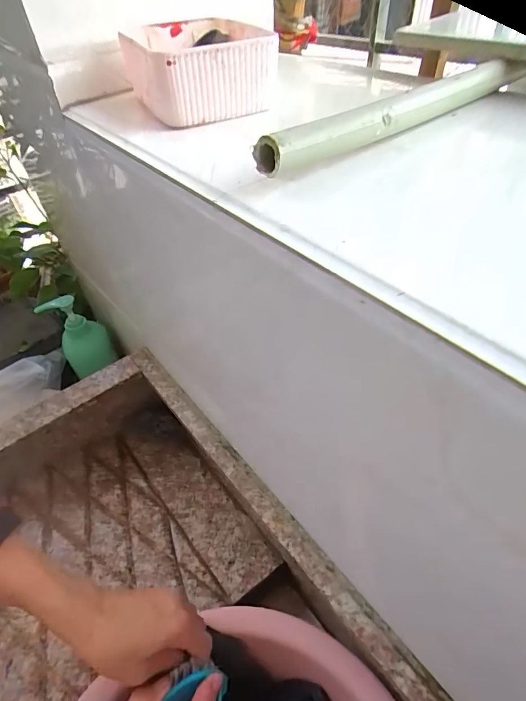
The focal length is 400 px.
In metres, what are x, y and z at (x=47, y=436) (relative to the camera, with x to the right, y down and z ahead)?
(-0.275, 0.110, 0.507)

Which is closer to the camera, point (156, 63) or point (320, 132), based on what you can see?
point (320, 132)

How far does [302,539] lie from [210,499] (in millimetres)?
189

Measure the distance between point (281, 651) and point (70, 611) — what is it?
0.22 meters

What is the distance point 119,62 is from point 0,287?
1.952 ft

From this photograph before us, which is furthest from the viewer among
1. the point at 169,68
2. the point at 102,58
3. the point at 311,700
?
the point at 311,700

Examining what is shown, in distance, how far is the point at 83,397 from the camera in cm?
51.0

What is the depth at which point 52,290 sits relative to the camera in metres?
0.71

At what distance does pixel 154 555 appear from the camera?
476 millimetres

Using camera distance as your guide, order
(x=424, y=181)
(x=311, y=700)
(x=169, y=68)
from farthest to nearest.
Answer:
(x=311, y=700) → (x=424, y=181) → (x=169, y=68)

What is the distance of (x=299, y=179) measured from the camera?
21.5 centimetres

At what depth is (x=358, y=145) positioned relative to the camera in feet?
0.75

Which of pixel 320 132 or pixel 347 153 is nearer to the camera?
pixel 320 132

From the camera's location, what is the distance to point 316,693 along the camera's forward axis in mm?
403

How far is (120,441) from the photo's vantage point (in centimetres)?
57.6

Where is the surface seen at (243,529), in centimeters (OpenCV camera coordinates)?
(-2.5, 22.9, 50.9)

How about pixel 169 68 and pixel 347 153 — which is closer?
pixel 347 153

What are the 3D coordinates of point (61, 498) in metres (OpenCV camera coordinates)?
(-0.260, 0.191, 0.515)

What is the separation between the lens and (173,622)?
0.34m

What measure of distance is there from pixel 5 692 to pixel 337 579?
0.33 m

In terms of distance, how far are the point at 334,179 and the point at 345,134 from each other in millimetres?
24

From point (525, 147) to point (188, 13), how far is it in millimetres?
309

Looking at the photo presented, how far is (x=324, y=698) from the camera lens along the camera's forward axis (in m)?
0.40
